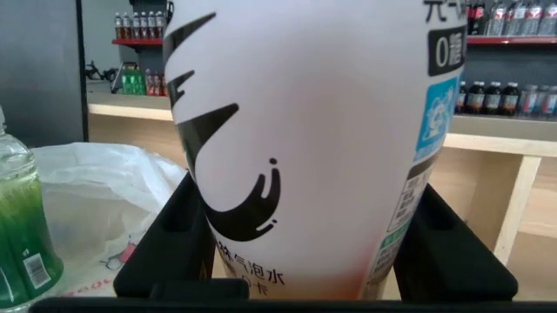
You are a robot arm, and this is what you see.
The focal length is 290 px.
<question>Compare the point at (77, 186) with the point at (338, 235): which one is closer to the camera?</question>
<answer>point at (338, 235)</answer>
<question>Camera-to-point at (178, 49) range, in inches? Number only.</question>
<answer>2.3</answer>
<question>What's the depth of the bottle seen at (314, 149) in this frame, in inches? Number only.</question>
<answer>2.2</answer>
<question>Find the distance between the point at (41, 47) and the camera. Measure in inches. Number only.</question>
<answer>19.5</answer>
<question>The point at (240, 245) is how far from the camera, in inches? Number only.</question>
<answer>2.9</answer>
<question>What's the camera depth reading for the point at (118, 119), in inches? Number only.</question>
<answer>22.2</answer>
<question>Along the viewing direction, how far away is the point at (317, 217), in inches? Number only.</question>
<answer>2.5</answer>
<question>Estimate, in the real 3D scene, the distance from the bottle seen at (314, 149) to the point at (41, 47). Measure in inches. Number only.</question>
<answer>25.1</answer>
